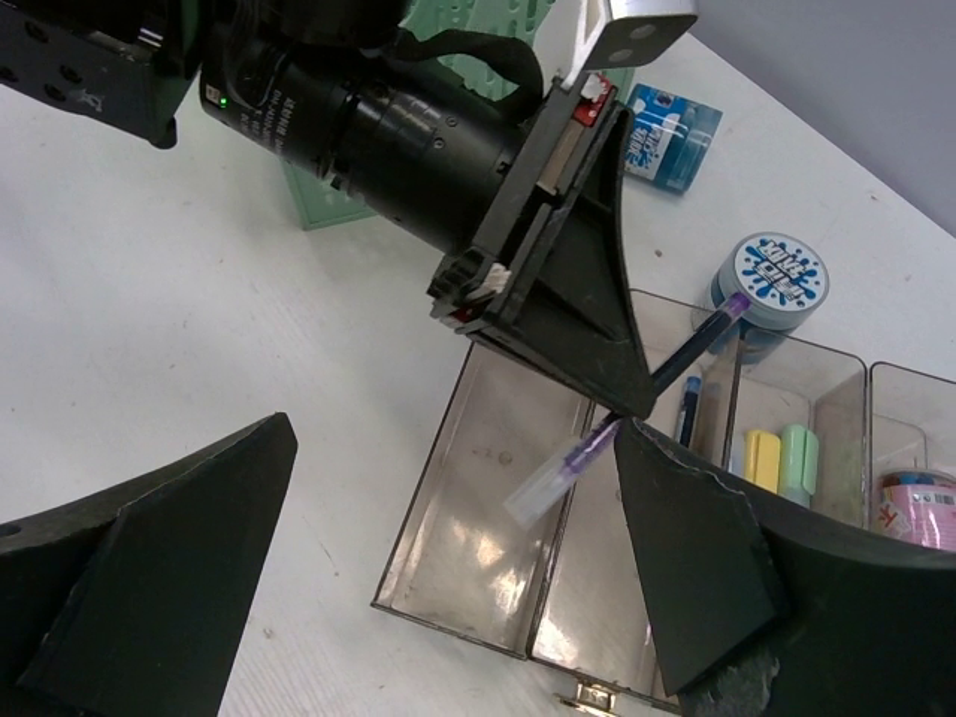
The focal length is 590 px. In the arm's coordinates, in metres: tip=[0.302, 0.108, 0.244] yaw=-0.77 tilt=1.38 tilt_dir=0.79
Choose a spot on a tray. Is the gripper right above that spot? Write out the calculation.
Tray: pixel (465, 538)
Where the gripper would land: (444, 573)
Offset right in the picture ≈ 0.012 m
Offset up in the picture ≈ 0.020 m
Picture right, in the arm's axes = (cos(yaw), sin(yaw)) = (cos(-0.77), sin(-0.77)) = (0.718, -0.696)
Picture up, in the arm's axes = (-sin(yaw), cos(yaw)) = (0.696, 0.718)
Move = offset right · picture right + offset up · picture up = 0.012 · (0.718, -0.696) + 0.020 · (0.696, 0.718) = (0.023, 0.006) m
New position = tip + move = (0.302, 0.108) + (0.023, 0.006) = (0.325, 0.114) m
Length of the move = √(0.023² + 0.006²) = 0.024 m
Lined up (within 0.02 m)? 0.024 ≥ 0.02, so no
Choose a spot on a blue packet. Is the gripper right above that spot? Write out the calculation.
Blue packet: pixel (668, 135)
Where the gripper would land: (444, 573)
Offset right in the picture ≈ 0.155 m
Offset up in the picture ≈ 0.306 m
Picture right, in the arm's axes = (cos(yaw), sin(yaw)) = (cos(-0.77), sin(-0.77)) = (0.718, -0.696)
Picture up, in the arm's axes = (-sin(yaw), cos(yaw)) = (0.696, 0.718)
Move = offset right · picture right + offset up · picture up = 0.155 · (0.718, -0.696) + 0.306 · (0.696, 0.718) = (0.324, 0.112) m
New position = tip + move = (0.302, 0.108) + (0.324, 0.112) = (0.626, 0.220) m
Length of the move = √(0.324² + 0.112²) = 0.343 m
Lined up (within 0.02 m)? 0.343 ≥ 0.02, so no
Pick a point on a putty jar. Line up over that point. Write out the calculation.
Putty jar: pixel (776, 277)
Where the gripper would land: (444, 573)
Offset right in the picture ≈ 0.203 m
Offset up in the picture ≈ 0.172 m
Picture right, in the arm's axes = (cos(yaw), sin(yaw)) = (cos(-0.77), sin(-0.77)) = (0.718, -0.696)
Picture up, in the arm's axes = (-sin(yaw), cos(yaw)) = (0.696, 0.718)
Move = offset right · picture right + offset up · picture up = 0.203 · (0.718, -0.696) + 0.172 · (0.696, 0.718) = (0.265, -0.018) m
New position = tip + move = (0.302, 0.108) + (0.265, -0.018) = (0.567, 0.090) m
Length of the move = √(0.265² + (-0.018)²) = 0.266 m
Already lined up (within 0.02 m)? 0.266 ≥ 0.02, so no
